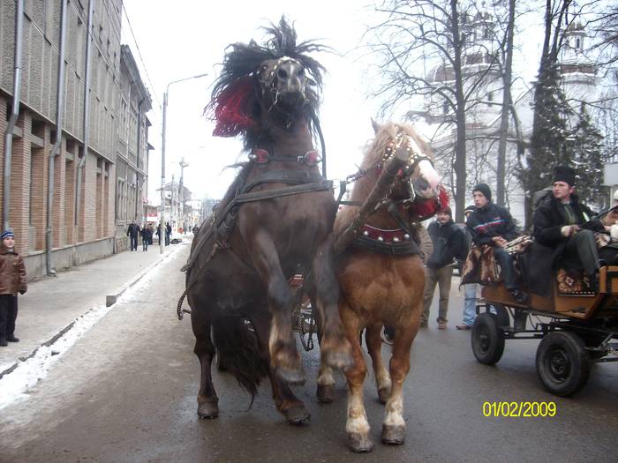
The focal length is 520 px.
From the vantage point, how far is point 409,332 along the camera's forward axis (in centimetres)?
383

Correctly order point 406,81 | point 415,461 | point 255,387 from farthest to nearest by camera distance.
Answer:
point 406,81, point 255,387, point 415,461

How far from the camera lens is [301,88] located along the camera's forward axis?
140 inches

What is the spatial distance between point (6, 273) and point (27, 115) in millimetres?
8060

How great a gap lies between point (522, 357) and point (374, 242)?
3.96 m

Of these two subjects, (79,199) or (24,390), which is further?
(79,199)

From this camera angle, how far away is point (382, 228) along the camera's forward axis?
3.89 m

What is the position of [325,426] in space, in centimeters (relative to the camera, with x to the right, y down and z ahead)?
(13, 157, 414)

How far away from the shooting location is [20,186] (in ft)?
43.9

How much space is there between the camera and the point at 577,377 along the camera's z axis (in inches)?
182

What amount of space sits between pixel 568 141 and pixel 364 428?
1947cm

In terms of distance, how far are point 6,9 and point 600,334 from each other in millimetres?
13244

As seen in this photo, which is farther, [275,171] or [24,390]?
[24,390]

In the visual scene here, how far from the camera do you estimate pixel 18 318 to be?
9000 mm

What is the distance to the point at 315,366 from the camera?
20.2 ft

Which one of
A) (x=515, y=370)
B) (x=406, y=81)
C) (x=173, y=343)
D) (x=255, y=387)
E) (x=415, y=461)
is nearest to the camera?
(x=415, y=461)

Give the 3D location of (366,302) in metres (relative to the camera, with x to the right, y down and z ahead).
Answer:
(0.42, 0.52, 3.79)

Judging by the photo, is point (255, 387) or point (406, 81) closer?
point (255, 387)

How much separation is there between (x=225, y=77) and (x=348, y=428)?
2775mm

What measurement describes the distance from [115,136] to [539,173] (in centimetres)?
2151

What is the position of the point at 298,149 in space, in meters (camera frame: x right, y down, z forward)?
(-0.08, -0.61, 3.84)

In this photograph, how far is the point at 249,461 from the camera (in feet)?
11.5

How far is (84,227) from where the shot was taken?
68.8 ft
